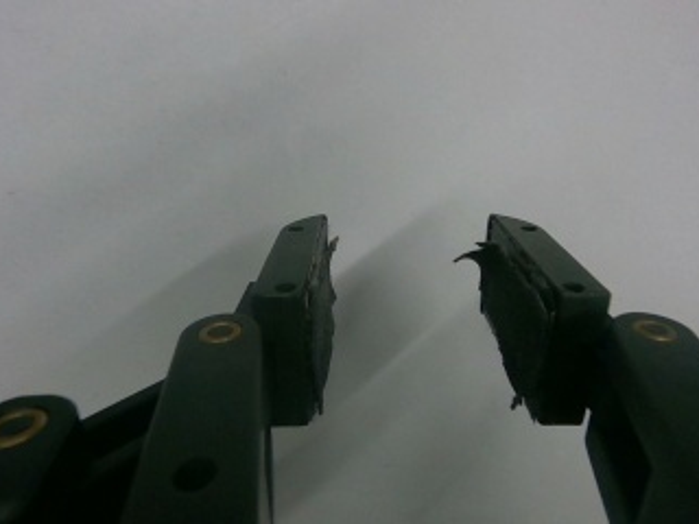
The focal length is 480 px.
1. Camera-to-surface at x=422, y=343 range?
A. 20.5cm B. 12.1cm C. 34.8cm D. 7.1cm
B.
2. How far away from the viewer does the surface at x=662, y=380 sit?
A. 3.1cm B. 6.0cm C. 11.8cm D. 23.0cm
B.
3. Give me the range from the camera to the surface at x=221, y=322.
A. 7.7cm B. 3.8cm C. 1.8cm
A.
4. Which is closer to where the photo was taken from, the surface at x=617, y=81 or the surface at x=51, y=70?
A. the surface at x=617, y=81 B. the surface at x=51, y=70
B.
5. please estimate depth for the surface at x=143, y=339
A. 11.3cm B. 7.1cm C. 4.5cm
A.
